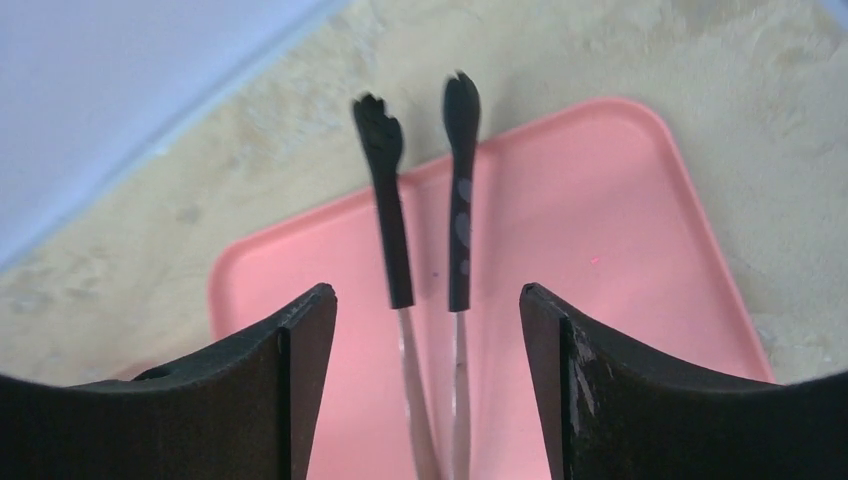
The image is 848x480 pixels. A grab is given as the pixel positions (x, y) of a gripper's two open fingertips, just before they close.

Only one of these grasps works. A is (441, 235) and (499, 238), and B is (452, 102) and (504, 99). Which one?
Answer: A

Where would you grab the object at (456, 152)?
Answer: [[446, 207], [500, 206]]

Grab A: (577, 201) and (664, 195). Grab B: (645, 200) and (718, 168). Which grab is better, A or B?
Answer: B

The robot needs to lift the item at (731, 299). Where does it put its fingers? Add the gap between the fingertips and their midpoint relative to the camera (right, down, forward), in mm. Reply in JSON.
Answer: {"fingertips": [[628, 177], [717, 156]], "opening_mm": 42, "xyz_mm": [124, -42, 224]}

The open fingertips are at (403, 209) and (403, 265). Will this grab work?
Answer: No

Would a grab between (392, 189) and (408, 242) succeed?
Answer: No

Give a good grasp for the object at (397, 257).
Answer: [[374, 222], [427, 208]]

